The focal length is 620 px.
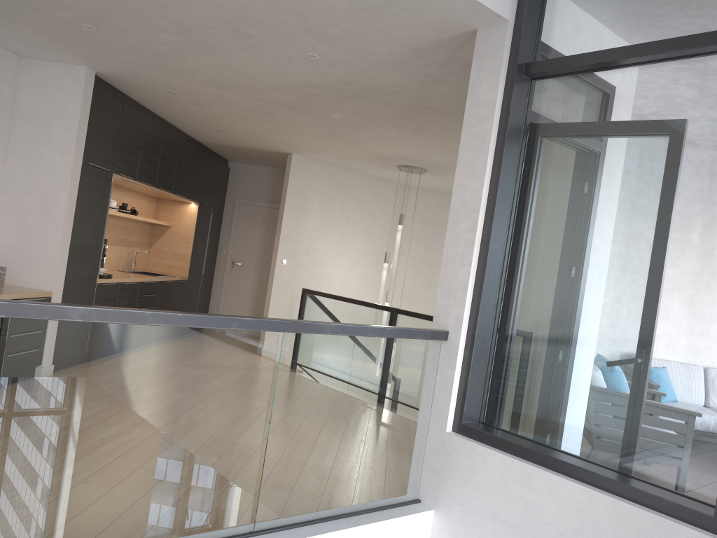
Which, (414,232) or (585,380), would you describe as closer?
(585,380)

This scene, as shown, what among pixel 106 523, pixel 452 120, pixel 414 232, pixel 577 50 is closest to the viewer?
pixel 106 523

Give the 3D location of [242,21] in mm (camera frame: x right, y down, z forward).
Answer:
(-691, -1477, 3704)

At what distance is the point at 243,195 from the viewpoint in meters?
9.87

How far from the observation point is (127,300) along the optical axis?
681 centimetres

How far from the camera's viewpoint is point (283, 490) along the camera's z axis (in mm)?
2637

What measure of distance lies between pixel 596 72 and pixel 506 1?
1.93 feet

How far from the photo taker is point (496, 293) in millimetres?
3199

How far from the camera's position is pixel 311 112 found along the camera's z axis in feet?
18.8

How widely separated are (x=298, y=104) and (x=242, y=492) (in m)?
3.82

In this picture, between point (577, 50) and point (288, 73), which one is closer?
point (577, 50)

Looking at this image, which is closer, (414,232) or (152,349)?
(152,349)

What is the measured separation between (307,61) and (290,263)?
170 inches

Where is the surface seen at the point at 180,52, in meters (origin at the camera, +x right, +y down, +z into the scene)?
(-1.29, -1.57, 4.50)

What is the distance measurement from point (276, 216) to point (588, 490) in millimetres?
7801

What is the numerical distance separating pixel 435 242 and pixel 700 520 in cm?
750

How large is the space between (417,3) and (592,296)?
5.46 ft

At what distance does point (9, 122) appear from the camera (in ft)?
17.5

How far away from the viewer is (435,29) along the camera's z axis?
11.1 ft

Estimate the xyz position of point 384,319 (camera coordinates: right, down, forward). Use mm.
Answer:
(260, 517, 6329)

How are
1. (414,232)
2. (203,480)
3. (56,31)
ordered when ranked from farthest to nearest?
1. (414,232)
2. (56,31)
3. (203,480)

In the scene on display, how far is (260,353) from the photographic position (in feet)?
8.16

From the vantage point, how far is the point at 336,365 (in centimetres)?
276
